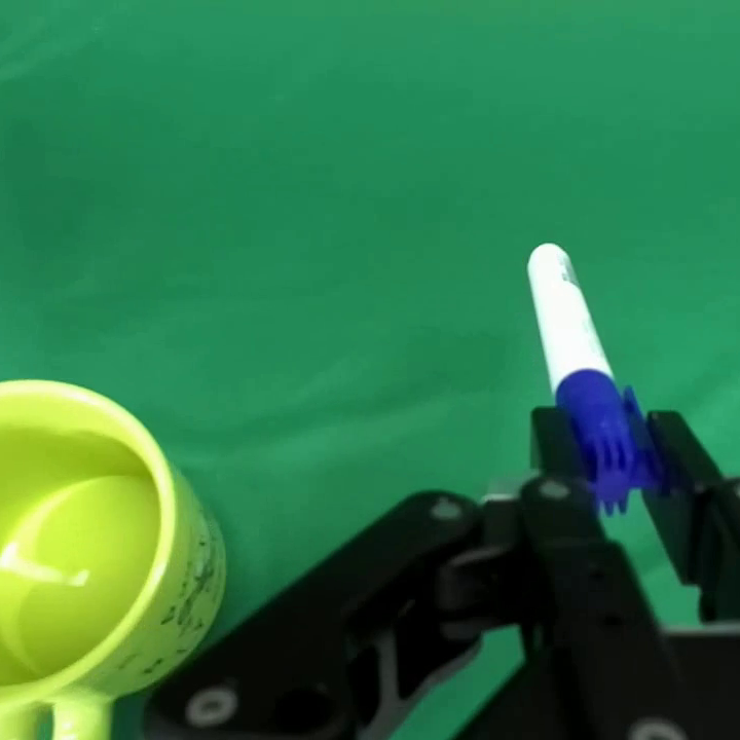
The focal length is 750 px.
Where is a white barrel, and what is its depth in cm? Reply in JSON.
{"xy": [570, 342], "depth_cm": 19.1}
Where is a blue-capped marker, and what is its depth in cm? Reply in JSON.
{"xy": [602, 412], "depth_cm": 16.6}
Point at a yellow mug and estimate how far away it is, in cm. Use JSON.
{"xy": [23, 553], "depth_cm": 27.1}
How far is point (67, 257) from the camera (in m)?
0.327
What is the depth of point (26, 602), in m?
0.267
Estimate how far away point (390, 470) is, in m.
0.310
